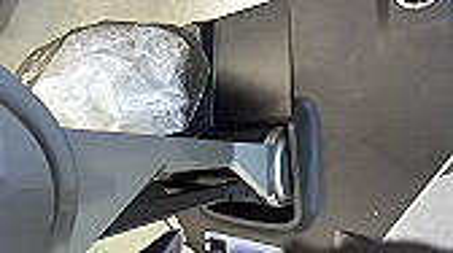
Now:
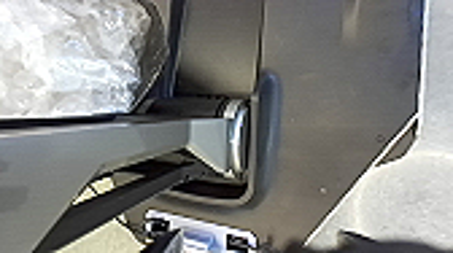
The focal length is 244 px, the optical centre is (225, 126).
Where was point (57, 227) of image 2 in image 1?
on the gripper
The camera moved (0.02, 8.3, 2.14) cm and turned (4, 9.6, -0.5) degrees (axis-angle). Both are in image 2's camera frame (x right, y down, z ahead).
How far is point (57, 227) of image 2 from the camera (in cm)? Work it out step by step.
Same point in image 1: it moves with the camera, so can't triangulate
Depth ≈ 14.7 cm
